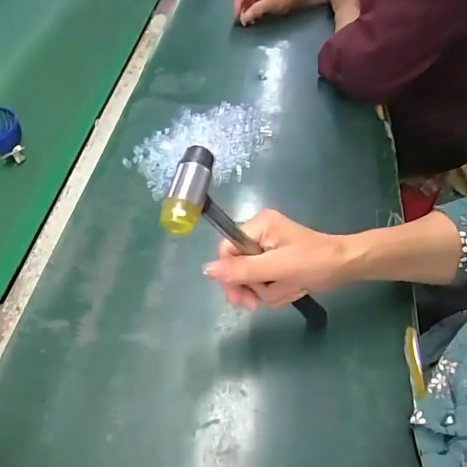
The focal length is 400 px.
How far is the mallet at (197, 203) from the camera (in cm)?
33.4
